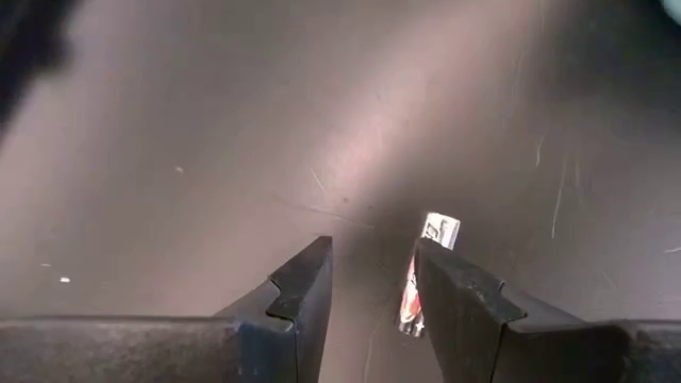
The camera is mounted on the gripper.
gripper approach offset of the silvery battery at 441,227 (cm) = 2.7
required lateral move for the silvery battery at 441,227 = right
